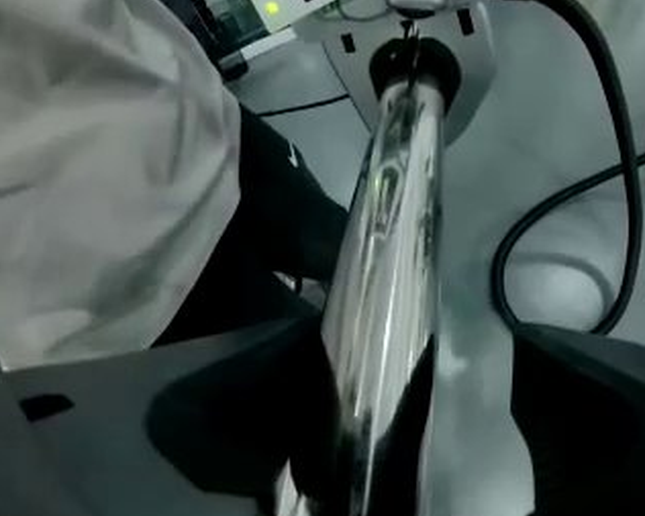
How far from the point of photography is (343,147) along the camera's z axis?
4.258 ft

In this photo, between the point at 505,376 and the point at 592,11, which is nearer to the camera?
the point at 505,376

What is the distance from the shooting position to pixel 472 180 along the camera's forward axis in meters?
1.003

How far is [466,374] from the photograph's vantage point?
31.45 inches

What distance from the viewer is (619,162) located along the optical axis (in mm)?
770

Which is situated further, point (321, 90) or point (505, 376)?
point (321, 90)

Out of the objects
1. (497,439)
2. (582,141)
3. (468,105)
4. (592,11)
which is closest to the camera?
(468,105)

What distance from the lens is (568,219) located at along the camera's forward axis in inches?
31.77

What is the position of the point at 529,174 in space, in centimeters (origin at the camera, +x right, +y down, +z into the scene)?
(73.7, -27.7, 91.6)

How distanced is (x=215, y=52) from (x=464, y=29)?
2475 mm

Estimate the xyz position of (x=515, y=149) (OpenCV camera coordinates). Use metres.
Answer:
(0.729, -0.394, 0.975)

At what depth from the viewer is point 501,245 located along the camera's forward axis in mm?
868

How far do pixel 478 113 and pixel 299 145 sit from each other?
840 millimetres

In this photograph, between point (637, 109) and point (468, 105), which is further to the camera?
point (637, 109)

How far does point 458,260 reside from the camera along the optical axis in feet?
3.012

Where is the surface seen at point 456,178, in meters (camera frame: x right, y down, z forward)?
(0.482, -0.281, 1.030)

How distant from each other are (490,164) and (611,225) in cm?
49.1

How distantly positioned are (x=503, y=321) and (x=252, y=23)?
2442 millimetres

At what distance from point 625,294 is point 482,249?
1.465ft

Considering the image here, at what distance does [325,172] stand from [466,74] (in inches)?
46.01

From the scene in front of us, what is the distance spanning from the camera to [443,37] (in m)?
0.120

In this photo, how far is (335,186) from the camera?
1.218 meters

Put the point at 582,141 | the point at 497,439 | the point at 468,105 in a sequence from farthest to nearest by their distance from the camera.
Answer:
1. the point at 582,141
2. the point at 497,439
3. the point at 468,105
